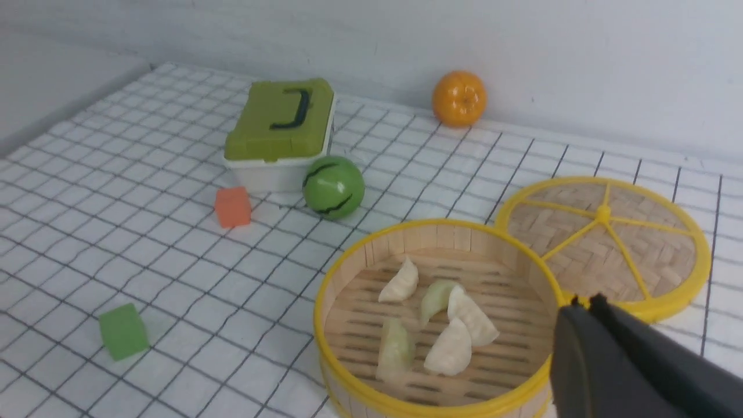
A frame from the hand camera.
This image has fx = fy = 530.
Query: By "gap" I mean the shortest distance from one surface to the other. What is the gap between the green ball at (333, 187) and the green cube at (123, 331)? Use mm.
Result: Approximately 217 mm
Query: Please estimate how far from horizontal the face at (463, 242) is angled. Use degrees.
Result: Approximately 85°
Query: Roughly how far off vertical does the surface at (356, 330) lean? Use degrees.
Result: Approximately 87°
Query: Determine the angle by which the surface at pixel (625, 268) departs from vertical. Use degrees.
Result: Approximately 72°
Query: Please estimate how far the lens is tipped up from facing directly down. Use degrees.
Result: Approximately 51°
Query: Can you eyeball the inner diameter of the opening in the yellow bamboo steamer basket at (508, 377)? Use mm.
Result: Approximately 212 mm
